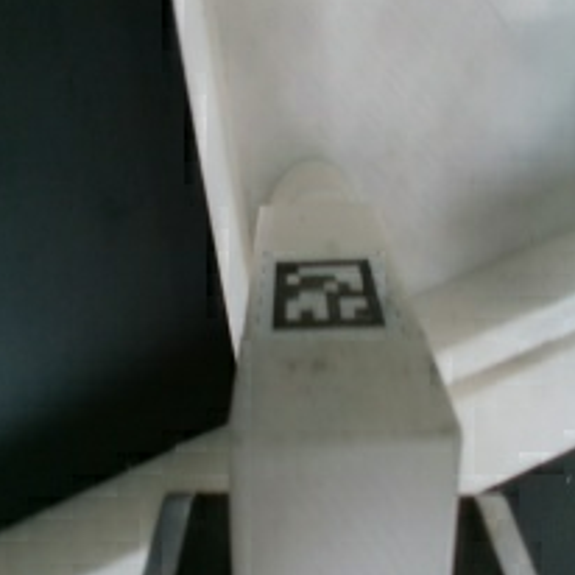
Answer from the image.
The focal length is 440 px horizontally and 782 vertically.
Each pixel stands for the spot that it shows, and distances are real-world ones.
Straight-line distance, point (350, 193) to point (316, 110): 1.8 cm.
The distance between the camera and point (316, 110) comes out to 13.9 cm.
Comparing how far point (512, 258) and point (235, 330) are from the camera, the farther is point (512, 258).
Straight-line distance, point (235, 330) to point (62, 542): 8.0 cm.
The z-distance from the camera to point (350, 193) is 14.2 cm.
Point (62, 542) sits 15.1 cm from the camera.
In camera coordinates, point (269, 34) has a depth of 13.4 cm.
